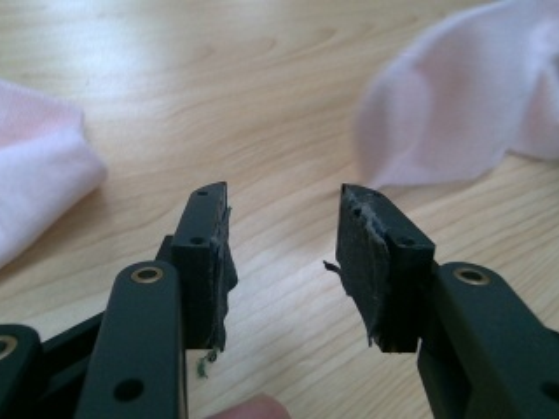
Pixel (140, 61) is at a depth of 7 in.
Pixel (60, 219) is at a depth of 5 in.
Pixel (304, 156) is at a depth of 7 in.
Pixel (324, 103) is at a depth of 8 in.
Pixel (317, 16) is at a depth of 11 in.
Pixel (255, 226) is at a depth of 6 in.
